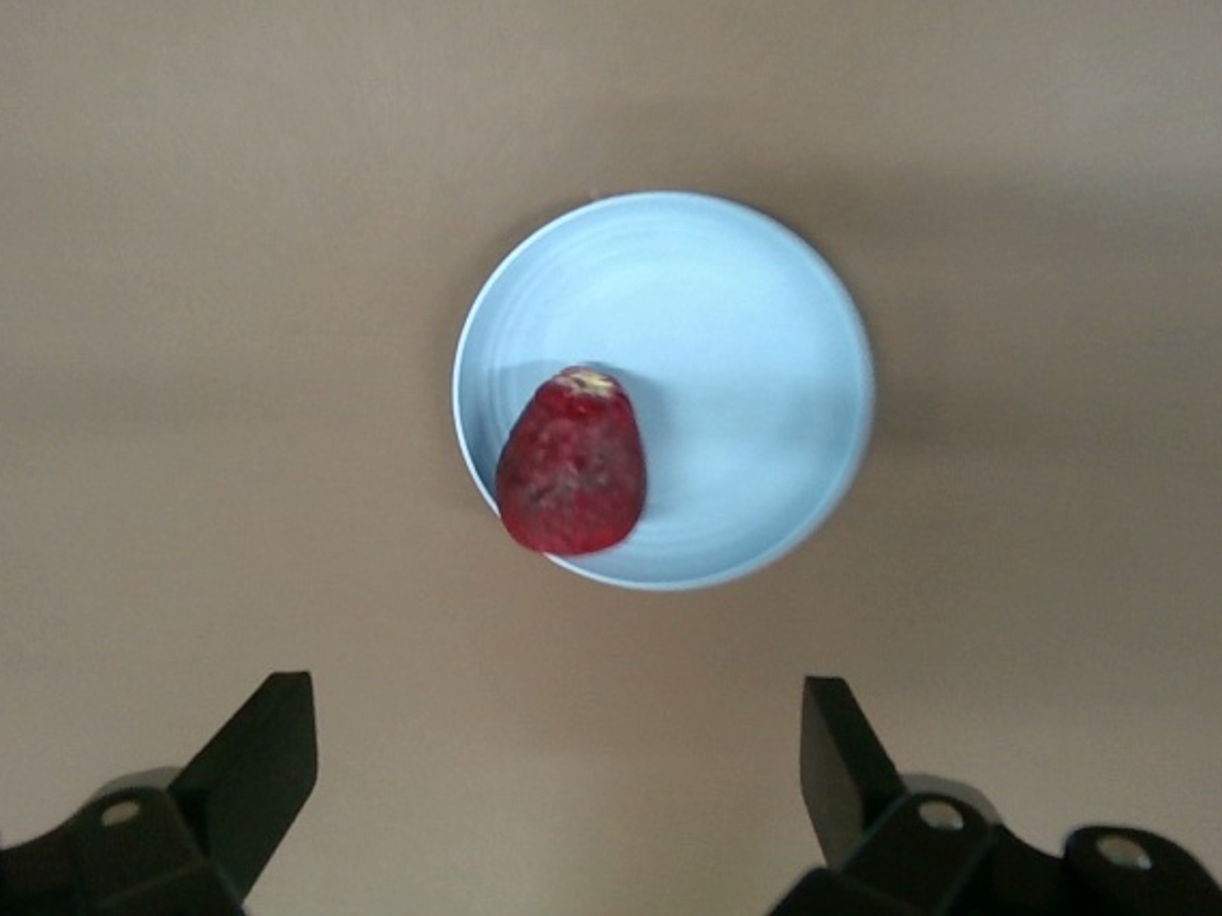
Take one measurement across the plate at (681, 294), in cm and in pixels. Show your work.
Real size ≈ 19.8 cm
Opposite edges: (662, 193), (662, 589)
Size in pixels = 589 − 193 = 396 px
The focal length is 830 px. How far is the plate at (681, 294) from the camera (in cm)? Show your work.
Depth = focal length × real size ÷ size in pixels = 830 × 19.8 ÷ 396 = 41.5 cm
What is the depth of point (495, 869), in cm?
53.1
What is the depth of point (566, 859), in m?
0.526
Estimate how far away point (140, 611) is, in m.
0.478
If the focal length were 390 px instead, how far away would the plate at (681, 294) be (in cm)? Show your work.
Depth = focal length × real size ÷ size in pixels = 390 × 19.8 ÷ 396 = 19.5 cm
